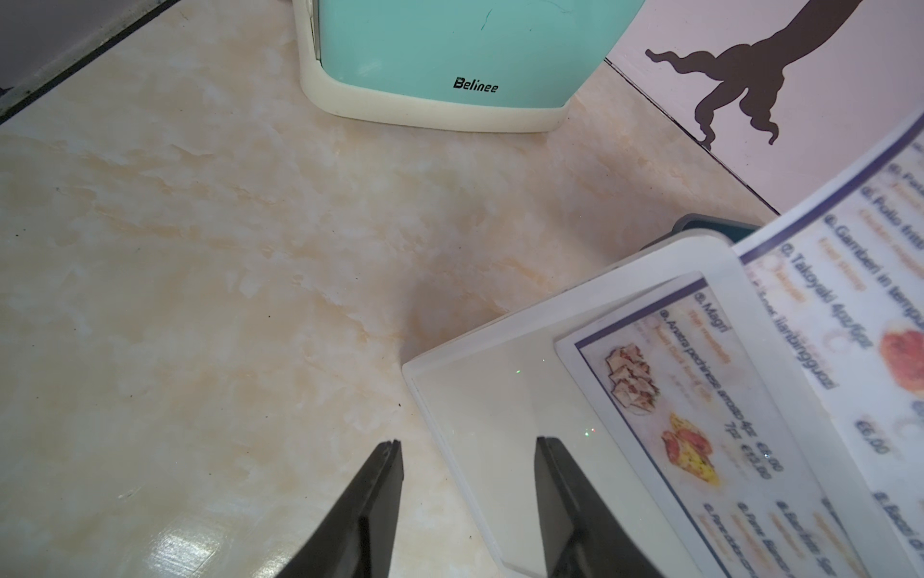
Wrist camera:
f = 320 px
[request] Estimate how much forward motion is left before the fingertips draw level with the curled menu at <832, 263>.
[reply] approx. 2.1 cm
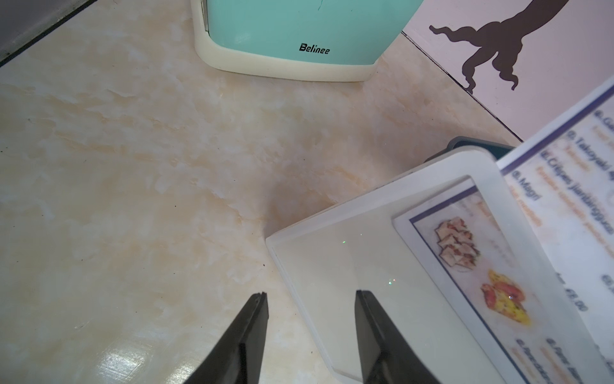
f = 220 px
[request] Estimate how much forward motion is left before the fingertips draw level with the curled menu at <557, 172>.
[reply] approx. 2.0 cm
